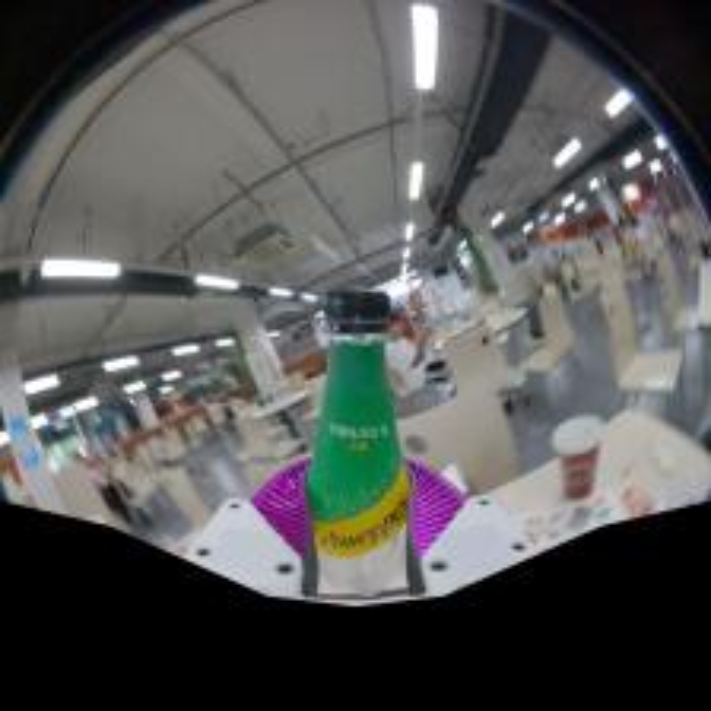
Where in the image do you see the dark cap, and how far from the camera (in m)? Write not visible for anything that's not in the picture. <360, 312>, 0.09 meters
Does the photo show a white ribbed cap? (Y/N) N
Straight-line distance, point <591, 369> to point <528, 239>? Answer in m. 5.91 meters
